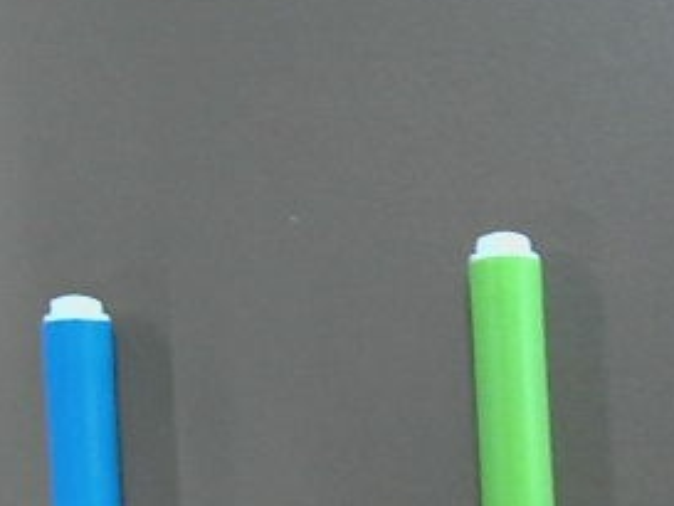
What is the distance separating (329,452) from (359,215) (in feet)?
0.182

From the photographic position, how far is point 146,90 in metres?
0.287

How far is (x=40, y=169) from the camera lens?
0.290 meters

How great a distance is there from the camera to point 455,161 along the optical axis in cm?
26.4

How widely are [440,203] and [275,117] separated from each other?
0.046m

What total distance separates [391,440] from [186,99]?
9.7cm

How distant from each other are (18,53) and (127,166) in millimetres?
42

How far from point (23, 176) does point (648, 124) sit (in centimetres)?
15.1

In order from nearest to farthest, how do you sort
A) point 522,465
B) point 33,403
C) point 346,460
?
point 522,465
point 346,460
point 33,403

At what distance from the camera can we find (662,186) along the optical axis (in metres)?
0.252

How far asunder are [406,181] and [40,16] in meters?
0.103

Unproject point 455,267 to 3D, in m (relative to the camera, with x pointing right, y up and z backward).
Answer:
(0.027, -0.003, -0.260)

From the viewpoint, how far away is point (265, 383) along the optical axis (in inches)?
10.49

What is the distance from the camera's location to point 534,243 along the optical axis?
0.841ft

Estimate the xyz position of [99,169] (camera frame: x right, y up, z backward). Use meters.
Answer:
(-0.057, 0.020, -0.286)

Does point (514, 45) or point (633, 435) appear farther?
point (514, 45)

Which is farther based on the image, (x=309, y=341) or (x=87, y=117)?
(x=87, y=117)

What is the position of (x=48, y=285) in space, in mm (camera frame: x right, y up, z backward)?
(-69, -8, -285)

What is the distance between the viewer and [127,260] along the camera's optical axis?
0.920 feet

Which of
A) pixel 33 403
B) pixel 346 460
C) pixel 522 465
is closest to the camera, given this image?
pixel 522 465

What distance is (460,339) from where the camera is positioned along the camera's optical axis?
0.257 m

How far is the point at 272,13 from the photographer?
28.2 centimetres

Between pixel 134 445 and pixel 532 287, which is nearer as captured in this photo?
pixel 532 287
